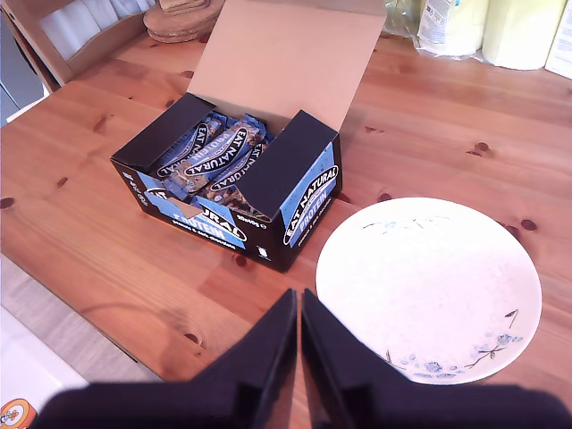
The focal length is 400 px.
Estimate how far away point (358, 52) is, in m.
0.45
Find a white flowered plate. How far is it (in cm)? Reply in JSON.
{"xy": [425, 279], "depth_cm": 39.9}
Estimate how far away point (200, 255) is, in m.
0.47
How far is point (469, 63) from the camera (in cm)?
63.5
